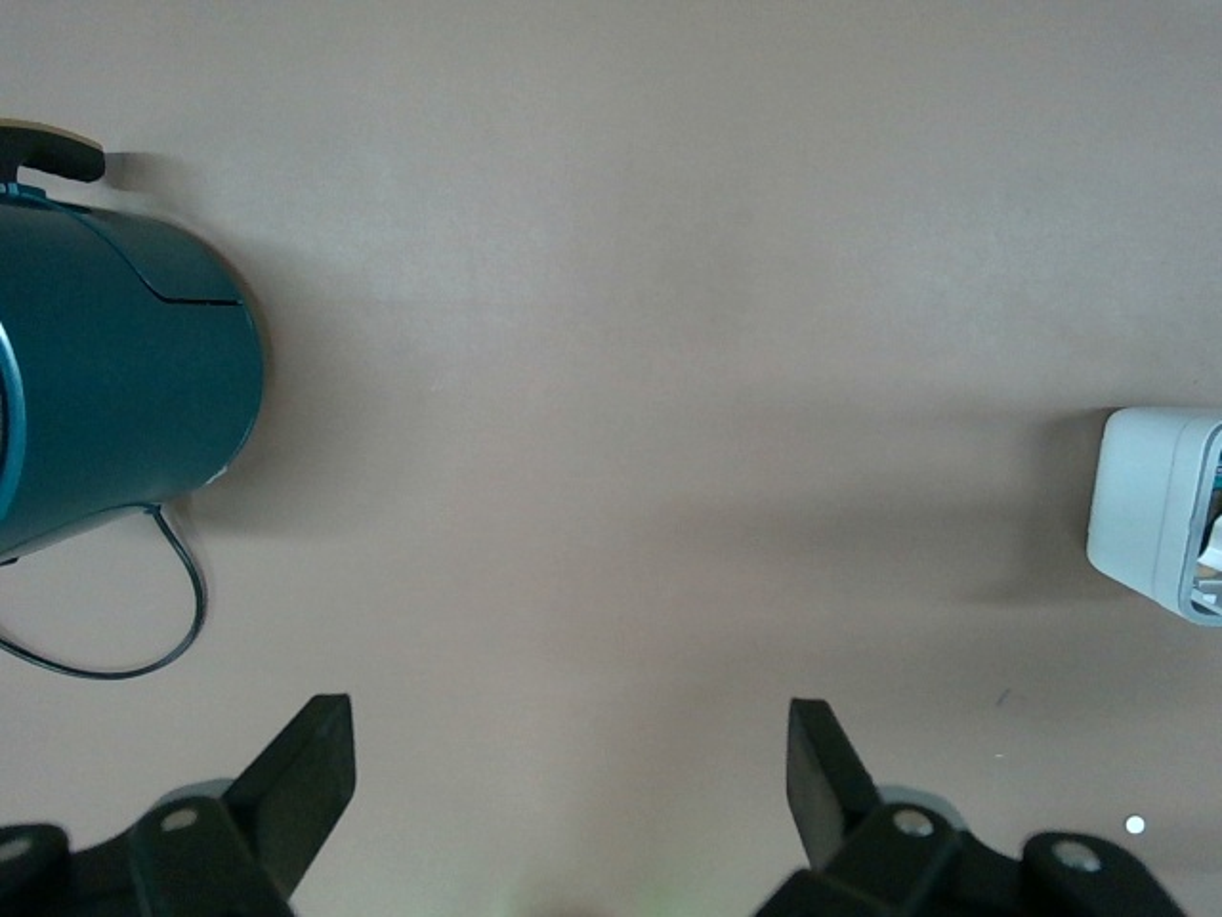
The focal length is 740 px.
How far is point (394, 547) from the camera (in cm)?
63.5
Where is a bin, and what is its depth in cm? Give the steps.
Pixel: (1142, 503)
Endpoints: (1154, 407), (1154, 600)
Apparent size = 600 - 407 = 193 px
Real size: about 14.8 cm
Distance = focal length * real size / apparent size = 740 * 14.8 / 193 = 56.7 cm
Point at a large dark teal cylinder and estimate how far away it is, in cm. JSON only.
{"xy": [115, 373], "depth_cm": 42.7}
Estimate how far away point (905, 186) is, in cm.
58.0
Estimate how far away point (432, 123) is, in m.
0.572
